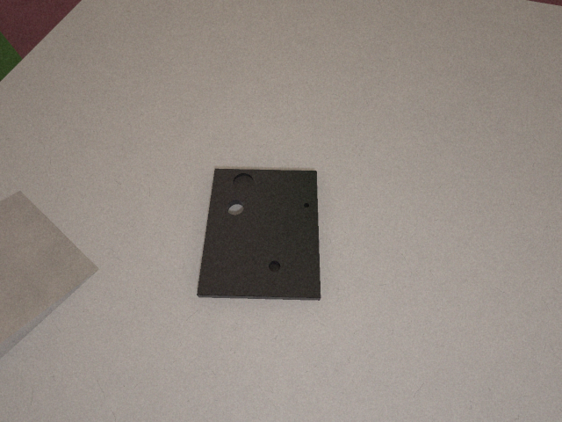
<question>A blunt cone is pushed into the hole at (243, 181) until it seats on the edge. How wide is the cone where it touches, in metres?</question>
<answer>0.02</answer>
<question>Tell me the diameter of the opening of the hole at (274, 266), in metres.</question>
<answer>0.01</answer>
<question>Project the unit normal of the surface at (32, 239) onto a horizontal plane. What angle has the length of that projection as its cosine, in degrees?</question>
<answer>79</answer>
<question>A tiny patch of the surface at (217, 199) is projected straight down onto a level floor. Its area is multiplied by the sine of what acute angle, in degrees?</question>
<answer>90</answer>
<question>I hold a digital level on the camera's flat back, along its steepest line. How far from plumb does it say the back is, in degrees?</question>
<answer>63</answer>
